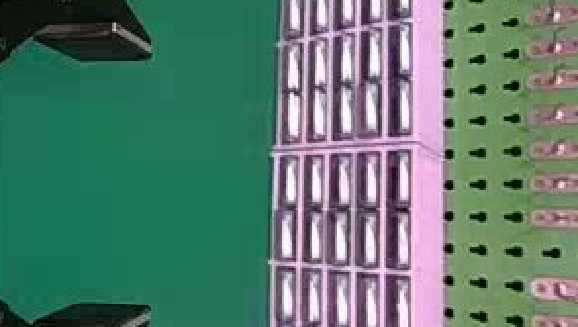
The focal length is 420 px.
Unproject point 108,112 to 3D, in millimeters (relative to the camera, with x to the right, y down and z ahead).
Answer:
(-182, -52, 461)

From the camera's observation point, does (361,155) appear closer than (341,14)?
Yes

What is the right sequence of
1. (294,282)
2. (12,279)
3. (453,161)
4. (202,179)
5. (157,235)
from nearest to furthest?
(12,279), (157,235), (202,179), (294,282), (453,161)

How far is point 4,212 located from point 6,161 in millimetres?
43

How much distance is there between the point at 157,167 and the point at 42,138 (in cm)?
11.8

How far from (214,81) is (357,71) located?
0.191 m

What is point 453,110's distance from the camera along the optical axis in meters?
0.651

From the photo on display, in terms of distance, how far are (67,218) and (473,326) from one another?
1.789 ft

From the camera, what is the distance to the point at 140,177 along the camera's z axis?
48.1 cm

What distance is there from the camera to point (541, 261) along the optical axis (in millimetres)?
553

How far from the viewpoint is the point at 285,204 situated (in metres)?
0.620

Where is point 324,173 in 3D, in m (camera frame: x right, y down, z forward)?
(0.051, 0.014, 0.590)

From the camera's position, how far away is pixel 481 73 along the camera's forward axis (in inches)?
24.97

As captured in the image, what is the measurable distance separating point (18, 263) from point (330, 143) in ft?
1.216

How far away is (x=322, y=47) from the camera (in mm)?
618

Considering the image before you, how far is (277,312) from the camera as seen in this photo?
606 mm

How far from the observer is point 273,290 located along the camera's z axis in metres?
0.614

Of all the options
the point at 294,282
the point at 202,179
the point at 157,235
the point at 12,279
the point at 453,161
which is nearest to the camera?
the point at 12,279

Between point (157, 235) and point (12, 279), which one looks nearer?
point (12, 279)

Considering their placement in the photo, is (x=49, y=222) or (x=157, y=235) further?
(x=157, y=235)

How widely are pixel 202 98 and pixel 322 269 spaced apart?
27.2 cm

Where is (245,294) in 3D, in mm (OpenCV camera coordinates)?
(-57, 180, 583)

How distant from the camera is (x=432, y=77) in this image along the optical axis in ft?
1.984
